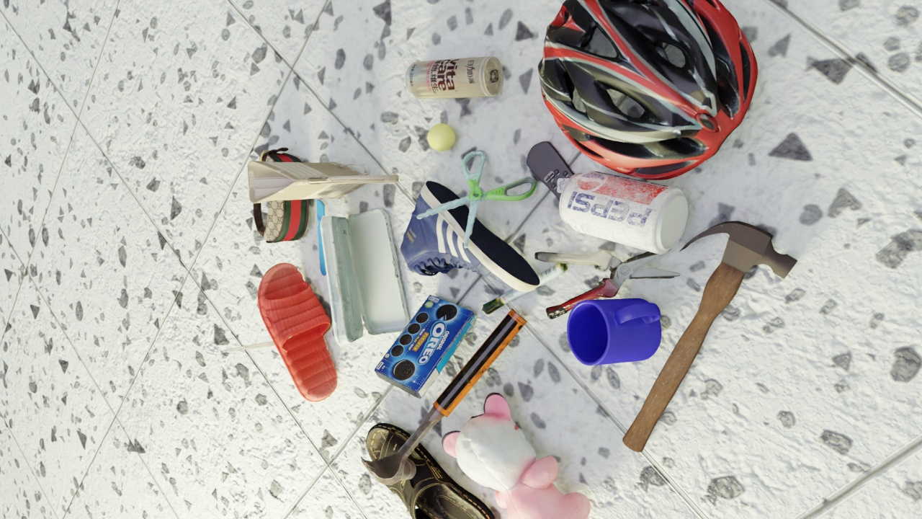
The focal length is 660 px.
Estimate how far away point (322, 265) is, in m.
1.089
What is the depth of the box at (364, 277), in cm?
105.9
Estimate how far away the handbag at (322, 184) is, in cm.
99.6
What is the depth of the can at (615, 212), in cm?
79.2
